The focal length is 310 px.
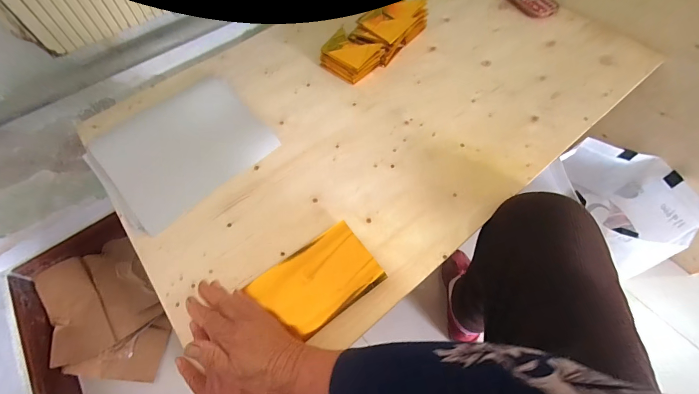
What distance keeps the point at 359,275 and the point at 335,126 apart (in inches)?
11.25

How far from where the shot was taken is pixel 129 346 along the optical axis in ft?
2.60

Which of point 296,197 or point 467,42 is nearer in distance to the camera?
point 296,197

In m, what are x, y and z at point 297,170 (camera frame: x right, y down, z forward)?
(-0.088, -0.046, 0.533)

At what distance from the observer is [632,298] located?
0.84m

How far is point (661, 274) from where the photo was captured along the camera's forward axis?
2.736ft

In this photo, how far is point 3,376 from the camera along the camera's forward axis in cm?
62.5

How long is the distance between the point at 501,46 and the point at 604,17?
26.6 cm

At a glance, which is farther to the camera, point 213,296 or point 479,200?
point 479,200

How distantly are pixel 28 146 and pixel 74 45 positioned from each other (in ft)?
0.94

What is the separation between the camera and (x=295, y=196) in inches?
20.03

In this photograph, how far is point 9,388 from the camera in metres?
0.62

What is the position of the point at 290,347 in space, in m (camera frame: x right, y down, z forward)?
(-0.063, 0.161, 0.335)

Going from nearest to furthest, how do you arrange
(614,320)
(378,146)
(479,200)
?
(614,320) → (479,200) → (378,146)

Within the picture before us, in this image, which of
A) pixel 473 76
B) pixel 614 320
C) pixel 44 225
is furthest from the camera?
pixel 44 225

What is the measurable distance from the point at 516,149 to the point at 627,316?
0.28 m

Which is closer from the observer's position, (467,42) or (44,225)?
(467,42)

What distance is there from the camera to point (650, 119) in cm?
74.7

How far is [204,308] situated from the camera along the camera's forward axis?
362 millimetres

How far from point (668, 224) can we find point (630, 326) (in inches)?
24.45

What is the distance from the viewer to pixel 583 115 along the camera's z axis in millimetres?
572

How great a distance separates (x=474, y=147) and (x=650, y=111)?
1.773 feet

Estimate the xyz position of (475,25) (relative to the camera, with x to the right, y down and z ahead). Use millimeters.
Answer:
(288, -392, 717)
